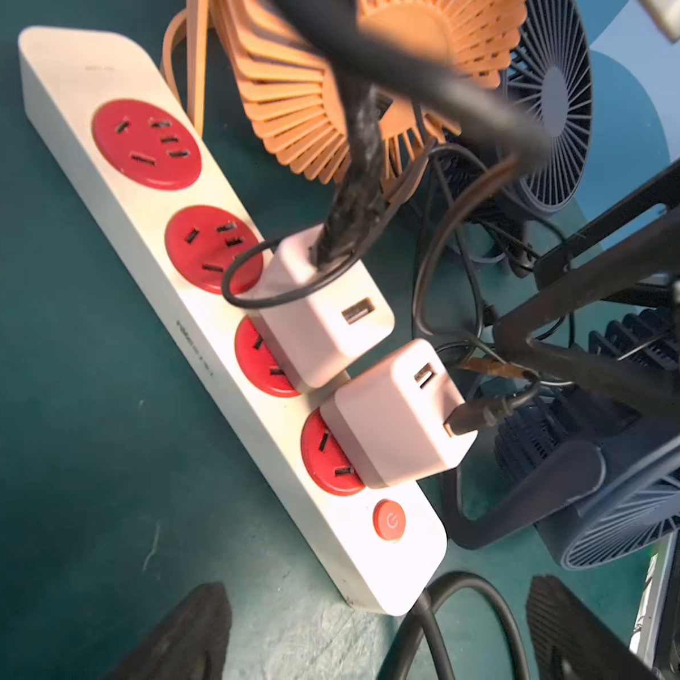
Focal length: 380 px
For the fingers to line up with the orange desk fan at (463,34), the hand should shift 1.4 inches right.
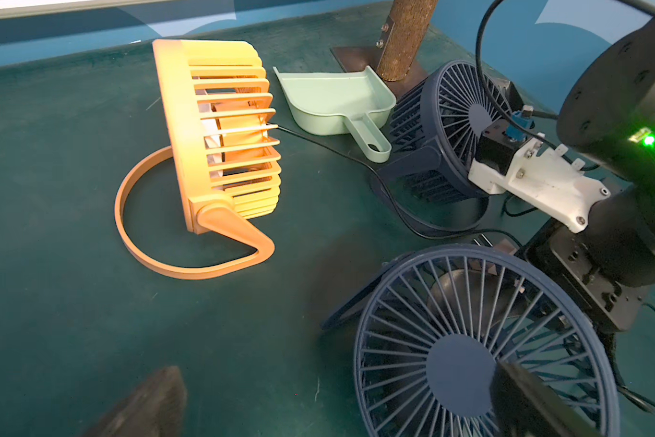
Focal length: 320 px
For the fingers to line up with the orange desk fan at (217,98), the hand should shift 2.9 inches left.
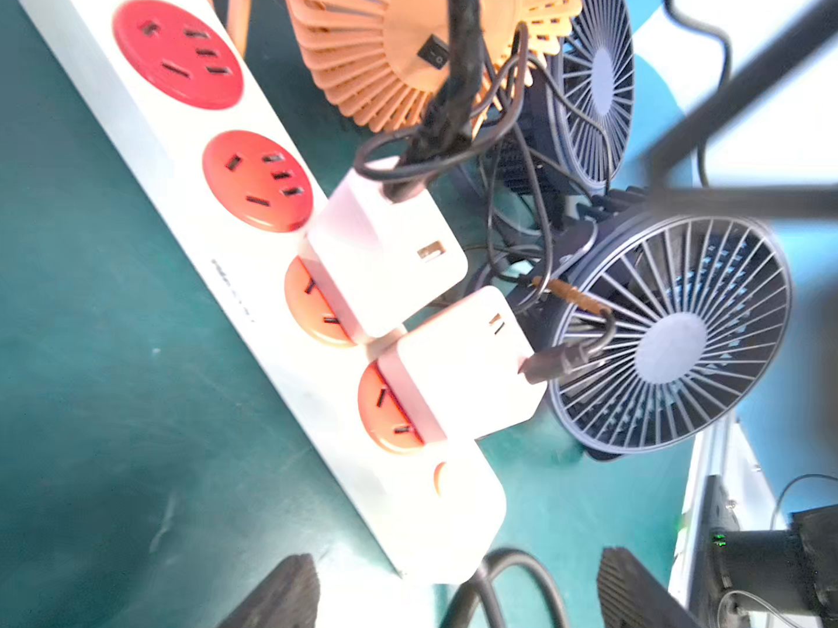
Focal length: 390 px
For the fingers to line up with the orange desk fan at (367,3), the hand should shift 1.3 inches left.
